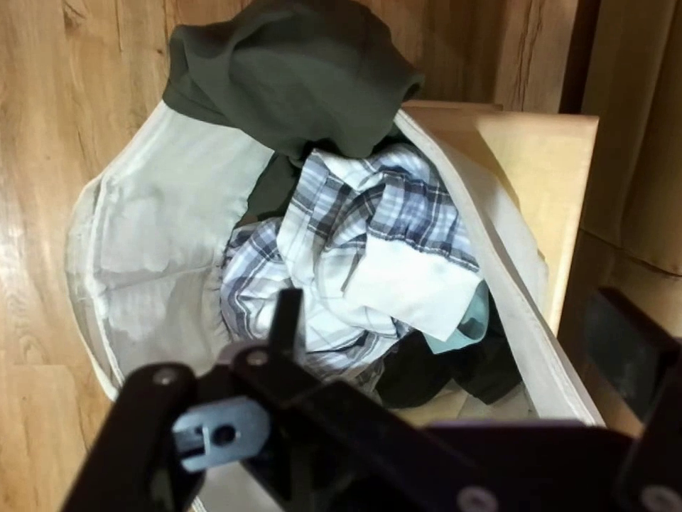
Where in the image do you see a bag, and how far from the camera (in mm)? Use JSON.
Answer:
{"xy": [142, 213], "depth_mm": 387}

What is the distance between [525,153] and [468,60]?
471 mm

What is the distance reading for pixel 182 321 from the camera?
1.529ft

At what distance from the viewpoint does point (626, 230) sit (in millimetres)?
834

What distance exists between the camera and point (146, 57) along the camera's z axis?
99.6 centimetres

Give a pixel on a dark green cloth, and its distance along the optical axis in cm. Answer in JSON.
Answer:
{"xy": [298, 79], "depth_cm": 31.1}

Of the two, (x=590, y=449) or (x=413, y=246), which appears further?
(x=413, y=246)

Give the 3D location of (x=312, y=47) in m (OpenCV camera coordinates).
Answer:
(-0.016, -0.120, 0.300)

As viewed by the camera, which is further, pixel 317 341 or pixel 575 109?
pixel 575 109

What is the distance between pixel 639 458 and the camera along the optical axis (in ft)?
0.25

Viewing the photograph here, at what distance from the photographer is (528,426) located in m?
0.10

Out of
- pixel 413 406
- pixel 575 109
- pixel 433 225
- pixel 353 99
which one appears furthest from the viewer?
pixel 575 109

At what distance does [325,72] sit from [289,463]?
24.6cm

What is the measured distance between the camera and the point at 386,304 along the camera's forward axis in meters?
0.47

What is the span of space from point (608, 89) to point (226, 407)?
97.0 centimetres

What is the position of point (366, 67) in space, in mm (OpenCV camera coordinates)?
(15, -108, 297)

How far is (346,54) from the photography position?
299mm

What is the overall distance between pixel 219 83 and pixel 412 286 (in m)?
0.24

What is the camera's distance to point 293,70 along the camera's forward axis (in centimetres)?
30.6
